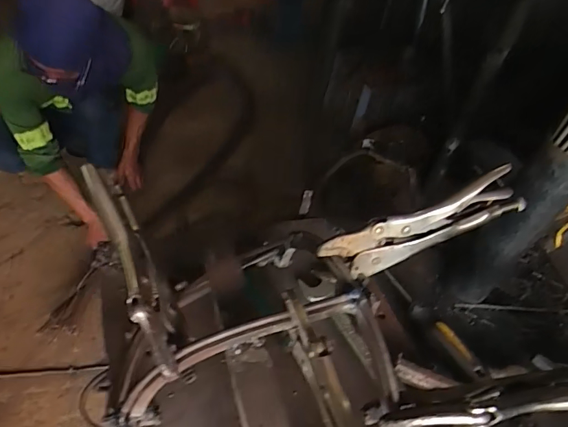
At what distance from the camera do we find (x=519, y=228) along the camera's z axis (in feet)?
1.354

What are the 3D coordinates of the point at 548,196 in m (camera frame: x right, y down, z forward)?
(0.225, -0.015, 0.378)

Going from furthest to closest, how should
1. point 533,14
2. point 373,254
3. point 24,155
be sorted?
point 24,155, point 533,14, point 373,254

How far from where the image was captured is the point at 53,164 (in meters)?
1.213

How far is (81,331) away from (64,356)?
0.072m

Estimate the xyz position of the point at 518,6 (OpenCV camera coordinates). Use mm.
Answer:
(511, -451, 965)

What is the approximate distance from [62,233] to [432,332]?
126.9 cm

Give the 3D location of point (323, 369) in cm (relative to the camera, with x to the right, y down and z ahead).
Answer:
(2.4, 9.5, 26.9)

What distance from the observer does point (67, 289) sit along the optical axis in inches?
49.84

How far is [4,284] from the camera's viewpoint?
1.255 meters

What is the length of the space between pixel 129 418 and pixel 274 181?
4.587 feet

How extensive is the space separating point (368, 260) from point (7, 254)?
1.328 m

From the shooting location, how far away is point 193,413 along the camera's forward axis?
36.9cm

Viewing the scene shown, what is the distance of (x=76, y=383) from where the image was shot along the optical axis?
1.130 m

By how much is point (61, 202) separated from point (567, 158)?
4.772 ft

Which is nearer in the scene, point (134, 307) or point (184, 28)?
point (134, 307)

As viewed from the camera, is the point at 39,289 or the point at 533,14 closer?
the point at 533,14

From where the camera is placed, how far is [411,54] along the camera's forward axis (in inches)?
68.90

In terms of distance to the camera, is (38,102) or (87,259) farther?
(87,259)

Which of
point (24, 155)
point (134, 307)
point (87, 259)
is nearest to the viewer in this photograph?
point (134, 307)

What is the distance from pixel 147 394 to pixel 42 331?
1.044 metres

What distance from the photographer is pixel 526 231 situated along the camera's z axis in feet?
1.350

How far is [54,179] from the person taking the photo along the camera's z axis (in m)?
1.201
